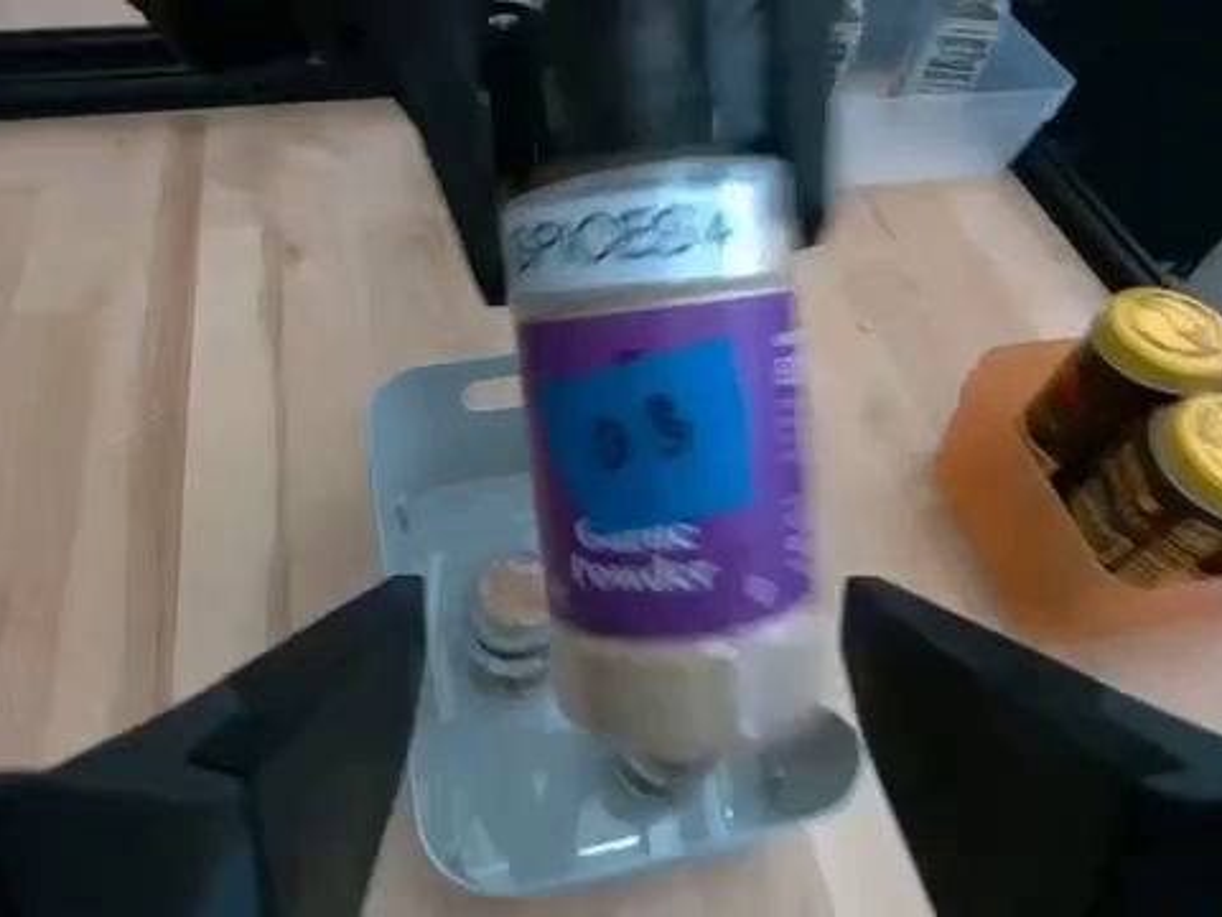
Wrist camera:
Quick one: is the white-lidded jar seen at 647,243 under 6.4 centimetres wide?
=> Yes
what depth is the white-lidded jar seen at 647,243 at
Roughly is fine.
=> 12 centimetres
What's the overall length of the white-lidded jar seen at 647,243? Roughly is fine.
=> 9 centimetres
